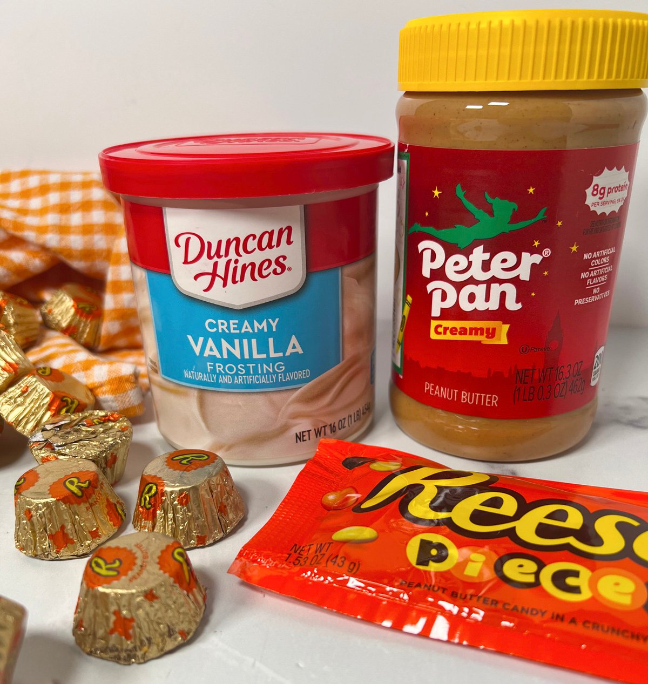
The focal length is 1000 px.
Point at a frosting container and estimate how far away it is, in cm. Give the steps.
Pixel: (255, 286)
Endpoints: (238, 135), (274, 461)
Apparent span = sqrt((274 - 238)^2 + (461 - 135)^2) = 328 px
Actual span ≈ 9.9 cm
Depth = focal length * actual span / apparent span = 1000 * 9.9 / 328 = 30.2 cm
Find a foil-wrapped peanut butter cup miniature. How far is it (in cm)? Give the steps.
Pixel: (137, 599)
Endpoints: (87, 652), (183, 548)
Apparent span = sqrt((183 - 87)^2 + (652 - 548)^2) = 142 px
Actual span ≈ 3.5 cm
Depth = focal length * actual span / apparent span = 1000 * 3.5 / 142 = 24.6 cm
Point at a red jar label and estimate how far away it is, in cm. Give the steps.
Pixel: (505, 276)
Endpoints: (470, 414), (538, 151)
Apparent span = sqrt((538 - 470)^2 + (414 - 151)^2) = 272 px
Actual span ≈ 8.1 cm
Depth = focal length * actual span / apparent span = 1000 * 8.1 / 272 = 29.8 cm
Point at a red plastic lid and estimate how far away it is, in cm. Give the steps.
Pixel: (245, 166)
Endpoints: (101, 171), (392, 159)
Apparent span = sqrt((392 - 101)^2 + (171 - 159)^2) = 291 px
Actual span ≈ 8.3 cm
Depth = focal length * actual span / apparent span = 1000 * 8.3 / 291 = 28.5 cm
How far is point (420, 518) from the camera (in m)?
0.275
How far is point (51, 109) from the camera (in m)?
0.400
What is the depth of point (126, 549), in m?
0.253
